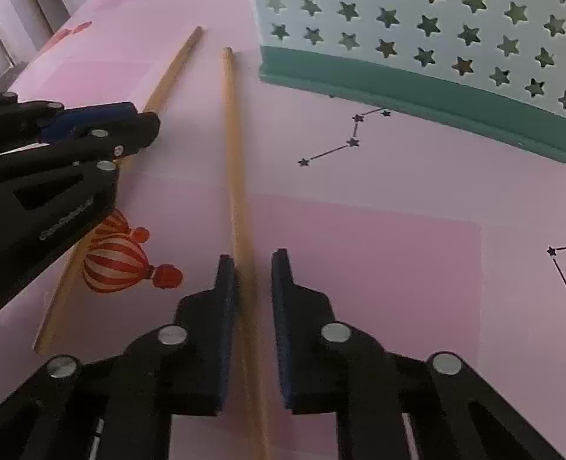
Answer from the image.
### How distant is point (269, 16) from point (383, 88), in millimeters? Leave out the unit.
64

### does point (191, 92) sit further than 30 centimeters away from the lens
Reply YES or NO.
NO.

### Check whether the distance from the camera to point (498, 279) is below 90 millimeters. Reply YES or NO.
NO.

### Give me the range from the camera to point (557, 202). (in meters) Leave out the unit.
0.126

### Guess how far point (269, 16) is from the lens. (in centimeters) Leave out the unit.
15.0

